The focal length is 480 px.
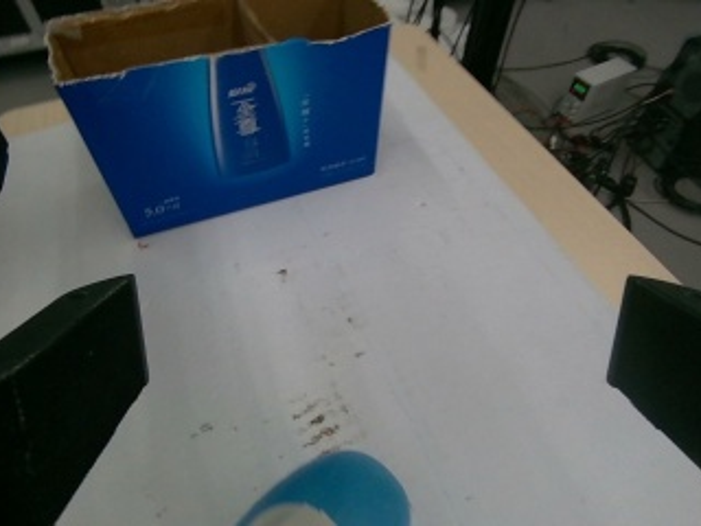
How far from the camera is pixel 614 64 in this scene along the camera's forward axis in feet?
5.18

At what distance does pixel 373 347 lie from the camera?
0.38 metres

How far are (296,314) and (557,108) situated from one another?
1576mm

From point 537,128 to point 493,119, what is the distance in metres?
1.18

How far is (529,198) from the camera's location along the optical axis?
0.49m

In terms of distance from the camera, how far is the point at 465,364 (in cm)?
37.5

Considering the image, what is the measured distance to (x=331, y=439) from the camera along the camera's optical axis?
1.109 feet

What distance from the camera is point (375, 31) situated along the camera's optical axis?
1.208ft

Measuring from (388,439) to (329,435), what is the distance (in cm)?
4.2

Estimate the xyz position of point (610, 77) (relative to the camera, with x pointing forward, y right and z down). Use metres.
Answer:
(1.528, 0.820, -0.586)

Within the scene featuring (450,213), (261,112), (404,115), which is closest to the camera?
(261,112)

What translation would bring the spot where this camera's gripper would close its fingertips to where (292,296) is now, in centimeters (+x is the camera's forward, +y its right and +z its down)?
(29.5, -5.5, 2.3)

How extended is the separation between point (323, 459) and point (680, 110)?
158.3 cm

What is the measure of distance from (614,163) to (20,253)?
159.3 cm

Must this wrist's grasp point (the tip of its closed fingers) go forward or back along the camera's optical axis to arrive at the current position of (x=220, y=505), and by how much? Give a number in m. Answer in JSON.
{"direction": "forward", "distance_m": 0.197}

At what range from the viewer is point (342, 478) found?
0.573 feet

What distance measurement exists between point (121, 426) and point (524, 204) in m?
0.41

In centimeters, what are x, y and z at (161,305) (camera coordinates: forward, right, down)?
(39.8, -16.1, 3.6)

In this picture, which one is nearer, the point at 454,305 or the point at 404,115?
the point at 454,305

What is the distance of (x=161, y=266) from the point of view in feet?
1.39

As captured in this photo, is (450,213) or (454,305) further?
(450,213)

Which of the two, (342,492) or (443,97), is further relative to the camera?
(443,97)

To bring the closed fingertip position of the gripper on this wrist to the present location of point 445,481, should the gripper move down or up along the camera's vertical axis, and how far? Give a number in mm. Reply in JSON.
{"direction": "down", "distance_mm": 141}

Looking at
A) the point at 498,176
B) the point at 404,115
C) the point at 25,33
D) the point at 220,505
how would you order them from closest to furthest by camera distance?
the point at 220,505 → the point at 498,176 → the point at 404,115 → the point at 25,33

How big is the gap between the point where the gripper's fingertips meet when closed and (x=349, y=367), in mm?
269

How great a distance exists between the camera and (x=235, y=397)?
35.3cm

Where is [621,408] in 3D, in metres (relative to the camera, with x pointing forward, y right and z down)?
(0.356, 0.199, 0.107)
